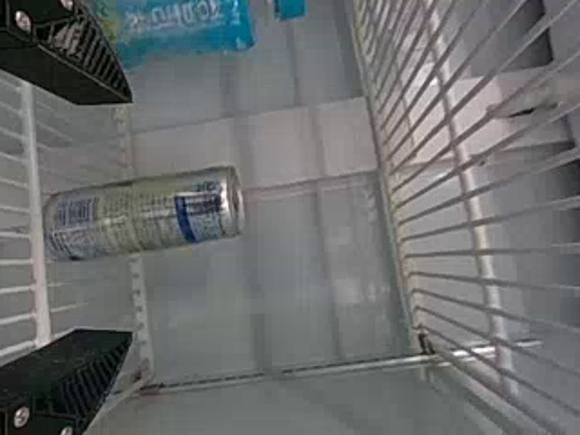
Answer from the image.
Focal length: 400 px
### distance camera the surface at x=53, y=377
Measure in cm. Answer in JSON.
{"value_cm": 12.2}

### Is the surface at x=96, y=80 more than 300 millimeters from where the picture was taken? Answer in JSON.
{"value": false}

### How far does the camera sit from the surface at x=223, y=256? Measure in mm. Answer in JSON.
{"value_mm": 425}

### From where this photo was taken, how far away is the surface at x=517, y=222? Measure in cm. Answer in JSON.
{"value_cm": 42.2}

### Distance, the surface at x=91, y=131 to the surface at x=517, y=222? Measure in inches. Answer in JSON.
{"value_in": 18.5}

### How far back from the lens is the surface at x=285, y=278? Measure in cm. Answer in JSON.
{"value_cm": 42.2}

